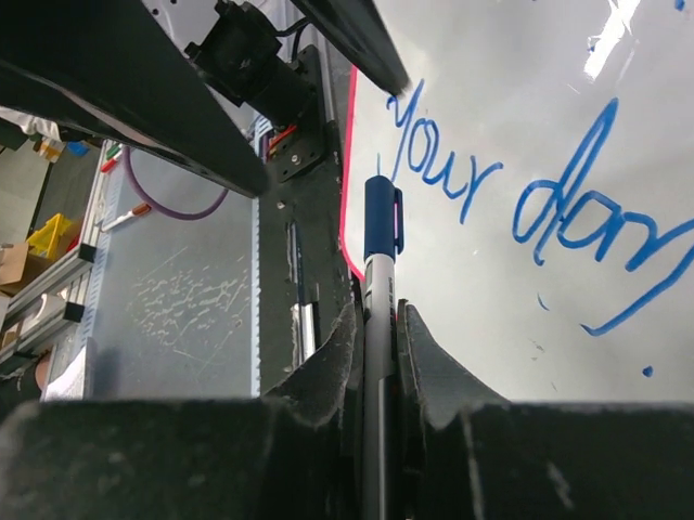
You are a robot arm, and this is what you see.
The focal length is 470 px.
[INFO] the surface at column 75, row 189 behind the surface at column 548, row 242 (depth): 363.7 centimeters
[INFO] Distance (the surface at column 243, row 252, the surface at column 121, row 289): 26.3 centimeters
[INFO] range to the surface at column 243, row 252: 53.2 centimeters
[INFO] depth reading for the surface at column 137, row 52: 12.9 centimeters
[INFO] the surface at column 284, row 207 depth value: 51.1 centimeters
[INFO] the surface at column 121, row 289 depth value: 69.2 centimeters
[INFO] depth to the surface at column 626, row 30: 15.0 centimeters
